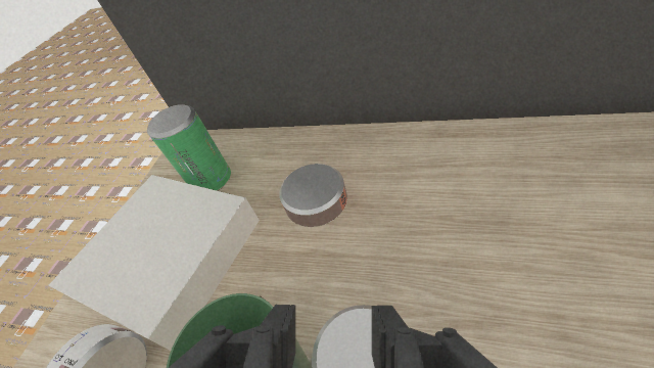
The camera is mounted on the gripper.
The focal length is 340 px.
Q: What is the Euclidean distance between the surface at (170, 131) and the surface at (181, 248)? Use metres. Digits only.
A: 0.146
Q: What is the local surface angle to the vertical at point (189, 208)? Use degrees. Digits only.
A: 90
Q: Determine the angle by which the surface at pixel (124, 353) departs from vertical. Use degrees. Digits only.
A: 0
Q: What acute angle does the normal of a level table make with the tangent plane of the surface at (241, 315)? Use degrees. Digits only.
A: 3
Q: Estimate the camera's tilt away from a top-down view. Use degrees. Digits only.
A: 43
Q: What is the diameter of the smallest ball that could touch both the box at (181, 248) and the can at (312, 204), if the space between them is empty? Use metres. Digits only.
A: 0.038
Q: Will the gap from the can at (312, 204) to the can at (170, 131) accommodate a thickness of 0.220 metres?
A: No.
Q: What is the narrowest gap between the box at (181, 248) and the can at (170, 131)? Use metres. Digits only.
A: 0.012
